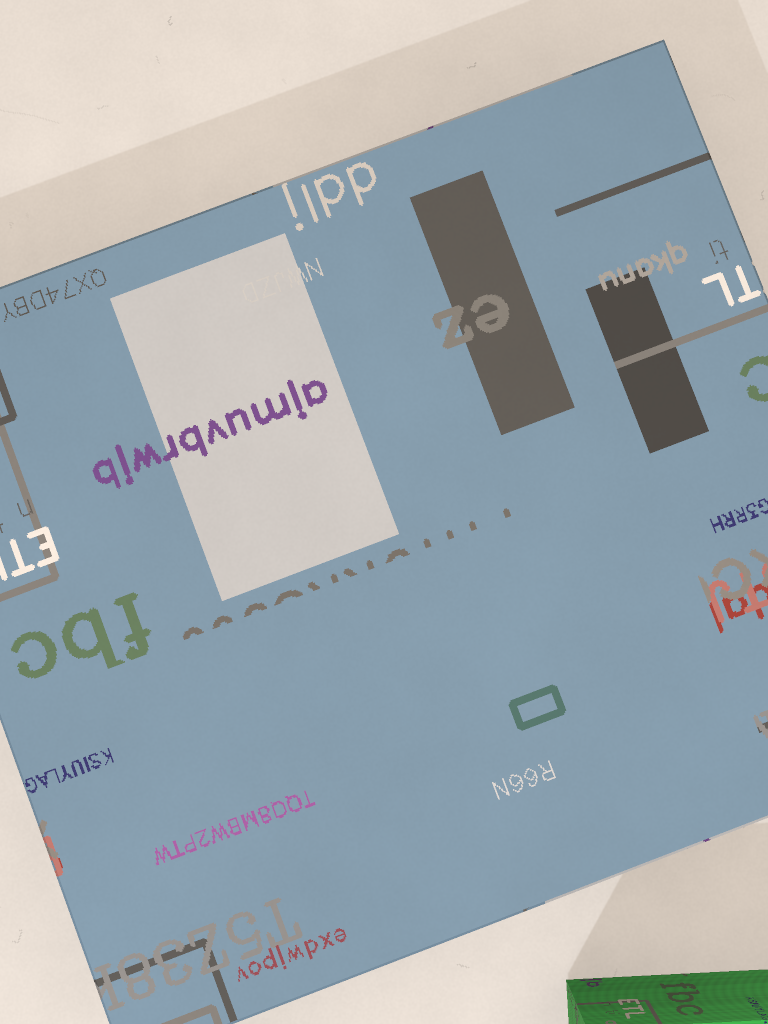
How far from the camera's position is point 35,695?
8.95 inches

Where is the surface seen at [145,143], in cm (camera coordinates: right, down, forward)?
(-6.0, -9.3, 25.9)

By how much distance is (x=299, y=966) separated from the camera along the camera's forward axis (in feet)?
0.737

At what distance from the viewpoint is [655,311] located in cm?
23.1

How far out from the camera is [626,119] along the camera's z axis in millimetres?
233

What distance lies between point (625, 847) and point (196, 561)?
114 millimetres

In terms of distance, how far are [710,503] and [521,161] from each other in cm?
8.8

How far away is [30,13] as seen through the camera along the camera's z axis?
26.0 centimetres

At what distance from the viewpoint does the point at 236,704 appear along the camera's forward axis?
227 mm

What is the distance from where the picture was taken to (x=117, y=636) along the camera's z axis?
0.228 meters

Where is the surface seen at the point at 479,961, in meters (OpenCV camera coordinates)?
(0.023, 0.109, 0.250)

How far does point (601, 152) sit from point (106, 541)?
14.2 cm

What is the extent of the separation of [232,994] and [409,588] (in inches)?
3.81

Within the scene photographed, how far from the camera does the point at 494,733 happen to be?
0.227 metres

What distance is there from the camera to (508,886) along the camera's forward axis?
225 mm

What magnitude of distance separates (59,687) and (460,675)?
89 millimetres

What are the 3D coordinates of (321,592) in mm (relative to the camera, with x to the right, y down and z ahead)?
(-14, 18, 228)

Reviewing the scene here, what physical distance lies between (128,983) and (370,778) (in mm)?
69
